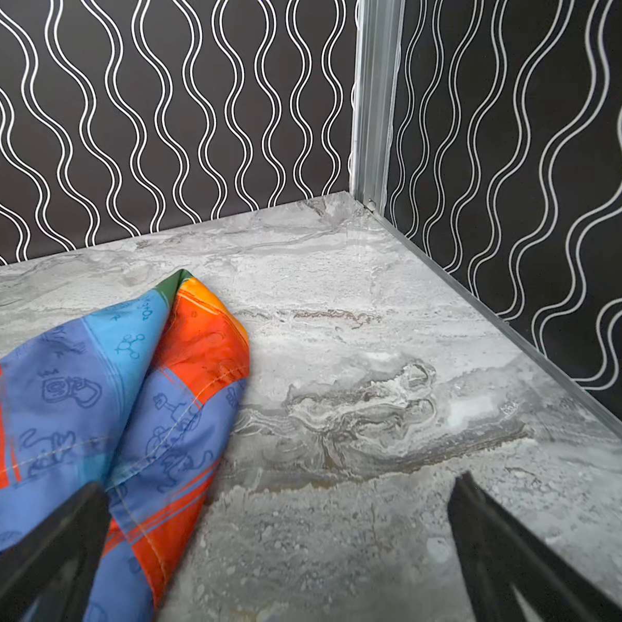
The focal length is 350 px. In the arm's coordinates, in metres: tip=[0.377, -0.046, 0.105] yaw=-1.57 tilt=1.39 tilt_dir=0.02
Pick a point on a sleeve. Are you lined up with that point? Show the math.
Sleeve: pixel (40, 410)
Going straight down, the gripper lands at: (292, 611)
Error right in the picture ≈ -0.122 m
Error up in the picture ≈ 0.066 m
Picture right, in the arm's axes = (cos(yaw), sin(yaw)) = (cos(-1.57), sin(-1.57)) = (0.001, -1.000)
Picture up, in the arm's axes = (-sin(yaw), cos(yaw)) = (1.000, 0.001)
Move = error right * picture right + error up * picture up = -0.122 * (0.001, -1.000) + 0.066 * (1.000, 0.001) = (0.066, 0.122) m
Target = tip + move = (0.377, -0.046) + (0.066, 0.122) = (0.443, 0.076) m
Distance to move = sqrt(0.066^2 + 0.122^2) = 0.139 m
Lined up (within 0.02 m)? 0.139 >= 0.02, so no
